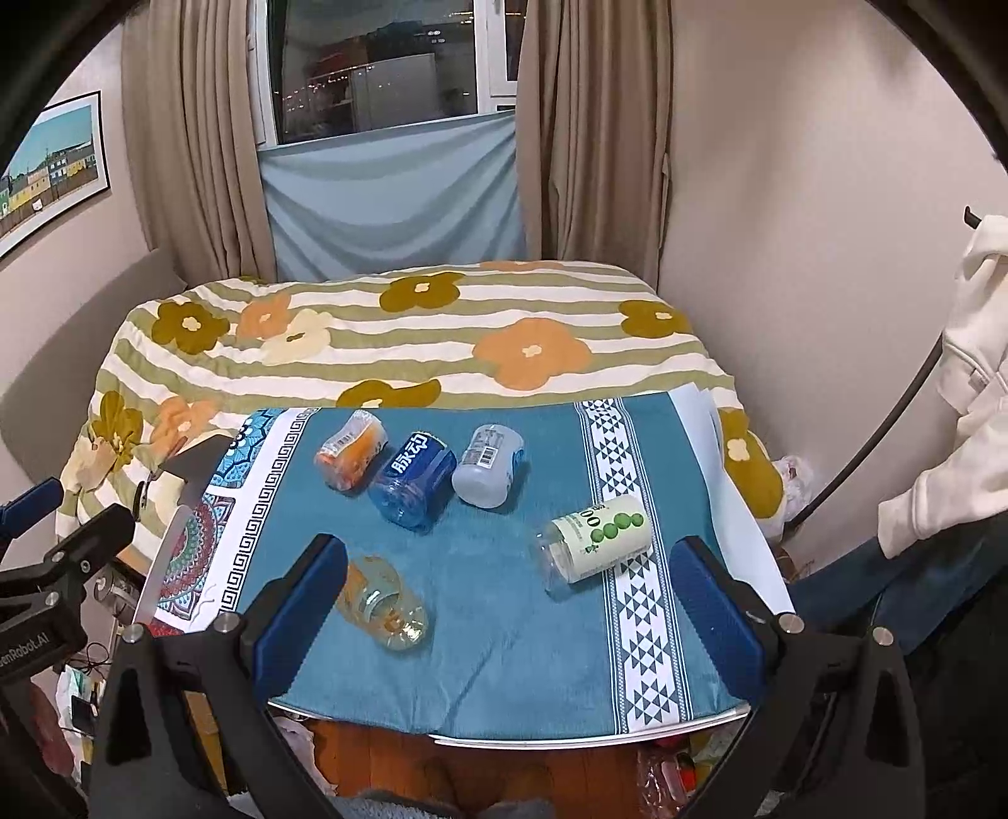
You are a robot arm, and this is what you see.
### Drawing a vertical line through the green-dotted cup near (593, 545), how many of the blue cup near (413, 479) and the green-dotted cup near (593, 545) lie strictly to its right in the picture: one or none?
none

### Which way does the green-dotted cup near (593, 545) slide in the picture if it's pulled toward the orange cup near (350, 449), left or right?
left

